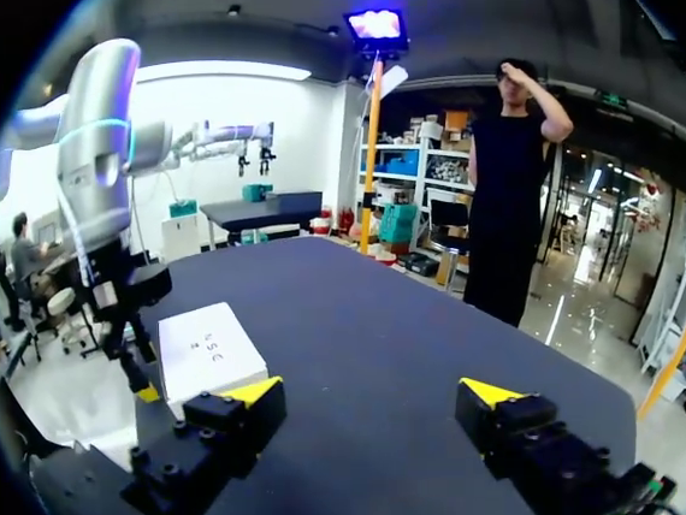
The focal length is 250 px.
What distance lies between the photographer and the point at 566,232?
3.90 meters

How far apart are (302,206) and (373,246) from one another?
1.54 meters

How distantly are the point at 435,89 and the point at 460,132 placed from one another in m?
1.20

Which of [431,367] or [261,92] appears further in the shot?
[261,92]

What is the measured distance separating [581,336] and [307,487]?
2755mm

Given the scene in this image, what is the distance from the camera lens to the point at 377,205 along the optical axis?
10.983ft

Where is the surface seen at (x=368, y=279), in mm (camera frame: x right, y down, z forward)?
(70, 60, 675)

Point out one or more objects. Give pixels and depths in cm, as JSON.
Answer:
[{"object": "box", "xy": [212, 343], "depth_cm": 32.2}]

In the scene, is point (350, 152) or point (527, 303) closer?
point (527, 303)

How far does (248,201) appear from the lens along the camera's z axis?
2.24 meters

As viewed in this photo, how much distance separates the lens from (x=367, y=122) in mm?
3471

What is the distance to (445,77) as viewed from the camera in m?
2.52

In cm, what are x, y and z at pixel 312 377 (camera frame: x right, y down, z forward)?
(-4.7, 17.0, 33.1)

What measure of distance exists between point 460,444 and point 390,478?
9.8 cm

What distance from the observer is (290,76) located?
278.3 cm

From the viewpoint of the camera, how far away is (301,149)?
3432 mm

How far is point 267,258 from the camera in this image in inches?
31.32

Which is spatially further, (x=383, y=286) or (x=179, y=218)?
(x=179, y=218)
